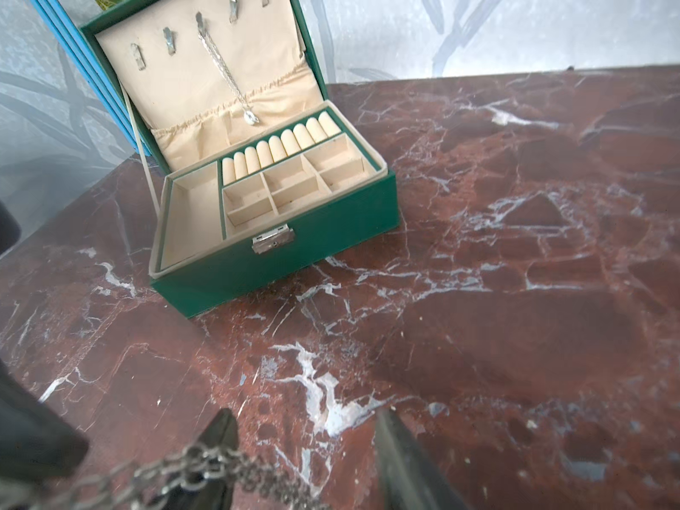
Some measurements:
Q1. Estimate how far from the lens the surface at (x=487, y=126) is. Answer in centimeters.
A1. 35.4 cm.

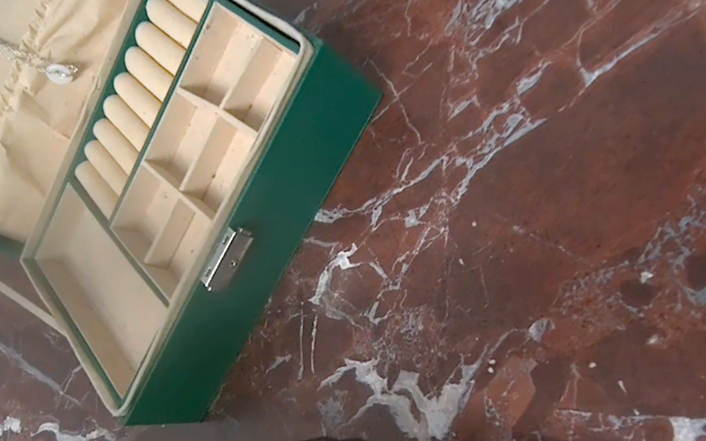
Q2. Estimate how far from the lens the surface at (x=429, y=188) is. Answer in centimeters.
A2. 30.2 cm.

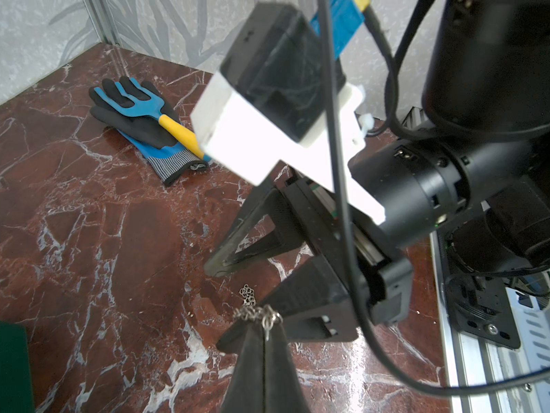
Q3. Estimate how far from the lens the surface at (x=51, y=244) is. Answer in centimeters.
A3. 26.1 cm.

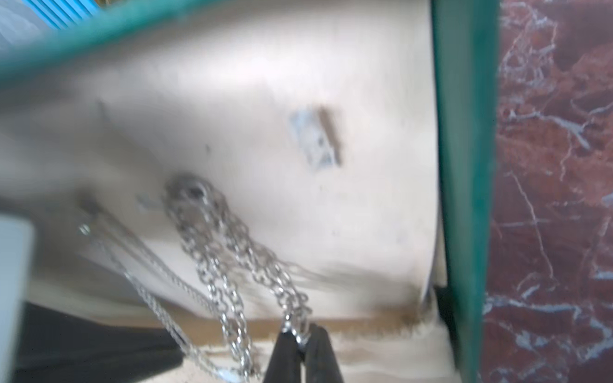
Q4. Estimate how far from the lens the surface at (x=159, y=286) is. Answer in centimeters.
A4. 12.5 cm.

